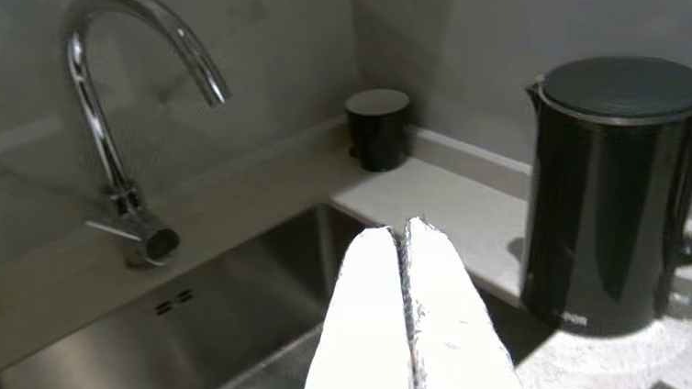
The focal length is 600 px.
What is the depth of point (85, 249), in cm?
75.4
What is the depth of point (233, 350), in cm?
85.0
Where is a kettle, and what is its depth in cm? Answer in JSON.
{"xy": [626, 109], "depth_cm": 45.2}
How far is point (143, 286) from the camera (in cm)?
72.5
